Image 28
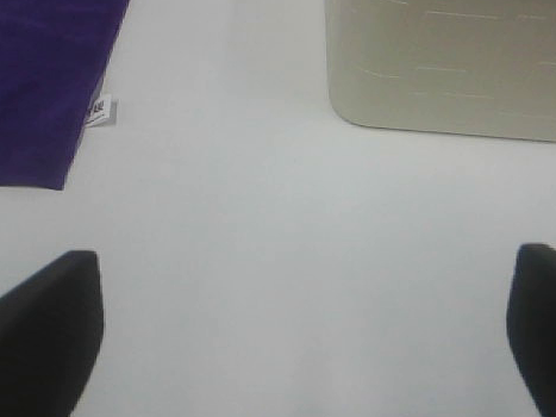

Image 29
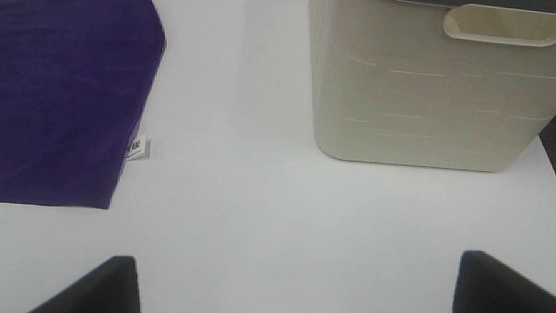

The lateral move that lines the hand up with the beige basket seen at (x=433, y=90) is 11.9 cm to the right.
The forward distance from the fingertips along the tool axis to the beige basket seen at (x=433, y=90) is 27.3 cm.
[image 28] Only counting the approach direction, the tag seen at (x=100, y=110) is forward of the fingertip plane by 33.1 cm.
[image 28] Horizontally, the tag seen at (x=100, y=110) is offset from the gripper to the left.
